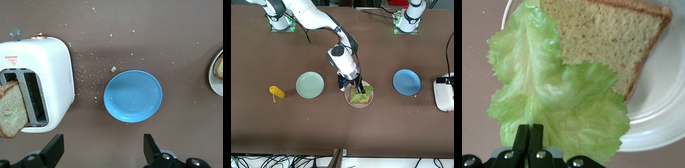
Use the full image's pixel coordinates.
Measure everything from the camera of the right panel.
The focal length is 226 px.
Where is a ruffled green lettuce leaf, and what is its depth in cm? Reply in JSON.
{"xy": [551, 90], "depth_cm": 15.4}
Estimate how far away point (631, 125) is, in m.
0.225
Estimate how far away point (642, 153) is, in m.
0.252
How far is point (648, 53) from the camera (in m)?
0.190
